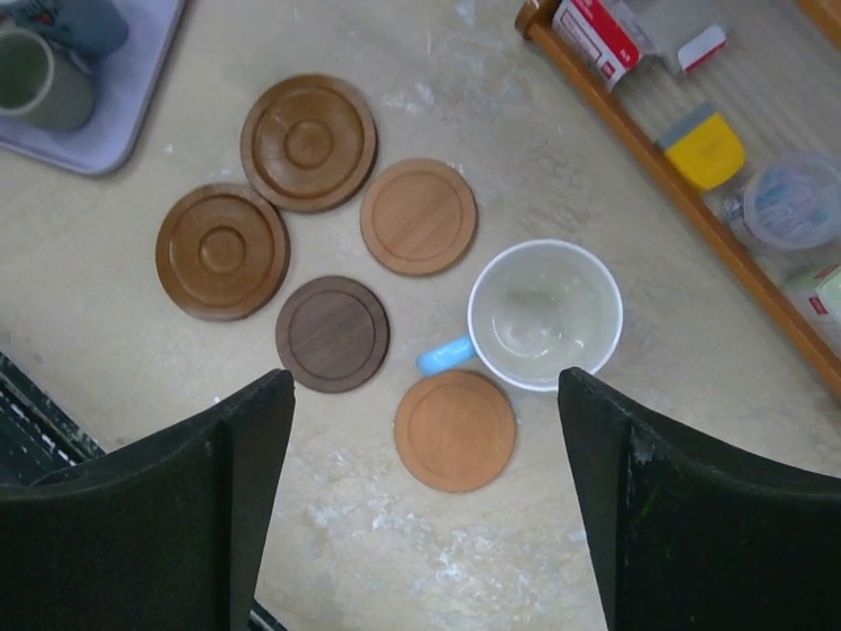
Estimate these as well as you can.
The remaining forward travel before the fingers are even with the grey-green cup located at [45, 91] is 29 cm.
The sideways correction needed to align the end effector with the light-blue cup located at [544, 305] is 8 cm right.
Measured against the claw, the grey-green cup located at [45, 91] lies left.
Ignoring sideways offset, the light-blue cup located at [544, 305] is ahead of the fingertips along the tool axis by 16 cm.
